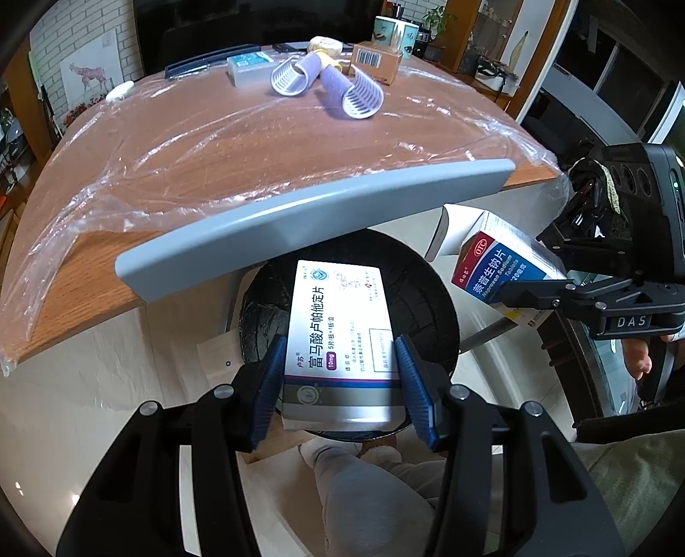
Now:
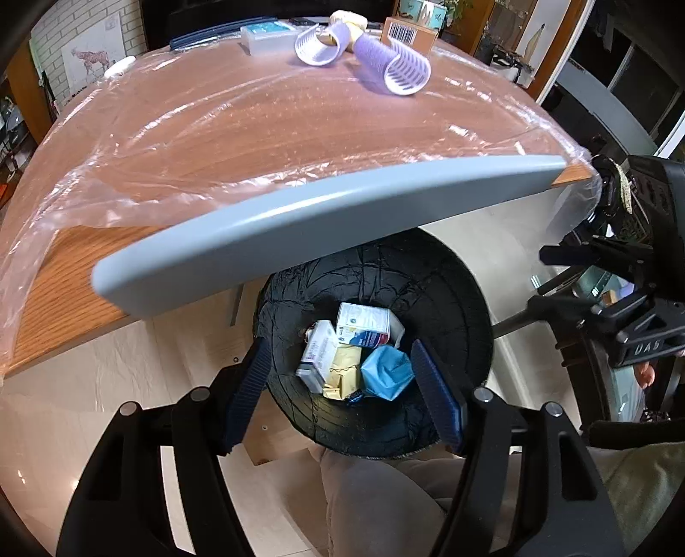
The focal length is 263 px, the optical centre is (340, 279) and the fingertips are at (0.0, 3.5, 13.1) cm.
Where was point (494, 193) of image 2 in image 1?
[434, 196]
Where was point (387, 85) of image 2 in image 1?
[346, 111]
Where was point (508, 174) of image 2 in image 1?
[448, 179]
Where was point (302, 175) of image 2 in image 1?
[269, 192]
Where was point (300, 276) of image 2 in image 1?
[282, 283]
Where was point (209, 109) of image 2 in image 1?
[200, 139]
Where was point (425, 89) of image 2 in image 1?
[382, 111]
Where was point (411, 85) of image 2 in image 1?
[368, 109]
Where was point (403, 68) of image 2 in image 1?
[363, 94]
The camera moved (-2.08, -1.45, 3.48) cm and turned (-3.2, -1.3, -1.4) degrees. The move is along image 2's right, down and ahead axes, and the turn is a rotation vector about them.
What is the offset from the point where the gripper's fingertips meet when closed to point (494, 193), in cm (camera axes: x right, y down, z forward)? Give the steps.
Match in image 1: (434, 196)
Lens distortion: too large to triangulate
Estimated depth ≈ 12.4 cm
Right of the camera ≈ 8.7 cm
Down from the camera ≈ -4.9 cm
Offset = (right, down, depth) − fingertips = (8.7, -4.9, 12.4) − (0.0, 3.5, 13.1) = (8.7, -8.4, -0.7) cm
Would the fingertips close on that exact spot? no
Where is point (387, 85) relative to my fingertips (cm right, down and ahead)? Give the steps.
Match in image 1: (346, 111)
Lens distortion: too large to triangulate
Estimated depth ≈ 14.8 cm
Right of the camera ≈ 3.4 cm
Down from the camera ≈ -13.9 cm
Offset = (right, down, depth) − fingertips = (3.4, -13.9, 14.8) − (0.0, 3.5, 13.1) = (3.4, -17.4, 1.7) cm
Would the fingertips close on that exact spot? no
